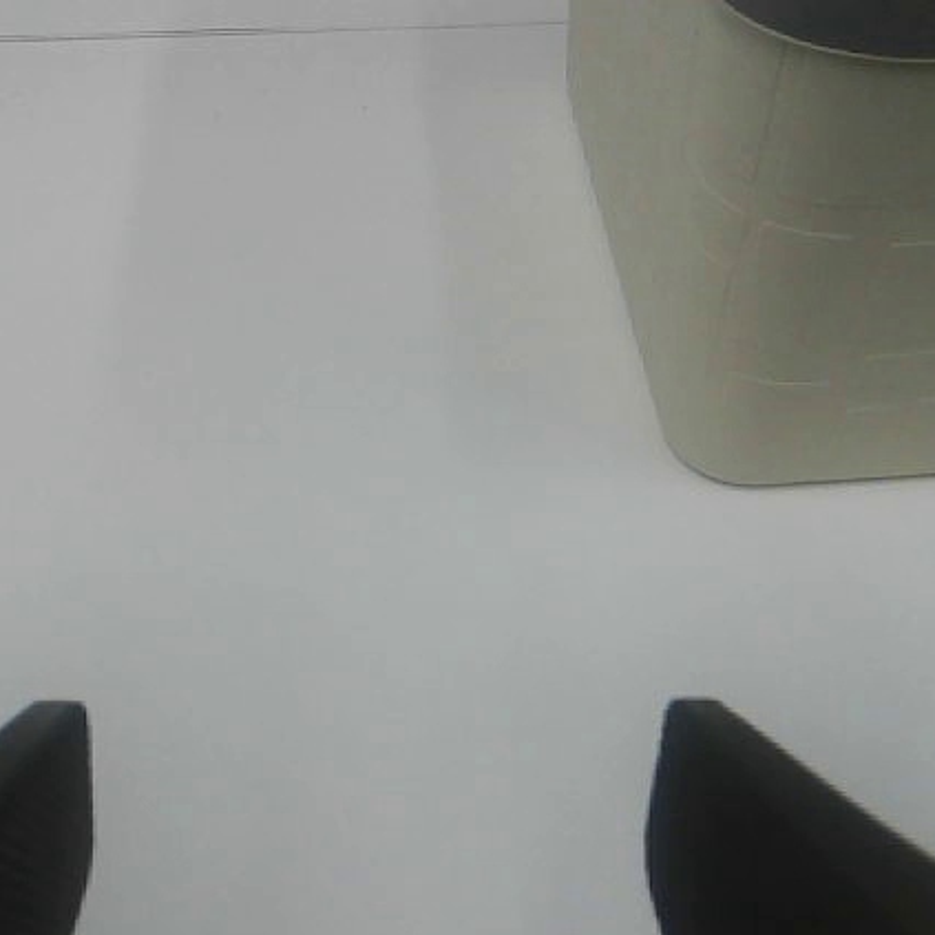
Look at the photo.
Say the depth of the beige bin located at (834,266). -> 35.0 cm
How far to the side of the end effector does the beige bin located at (834,266) lie? -> right by 15.1 cm
Gripper vs the beige bin located at (834,266) in the camera picture: move up or move down to point straight at it? -> up
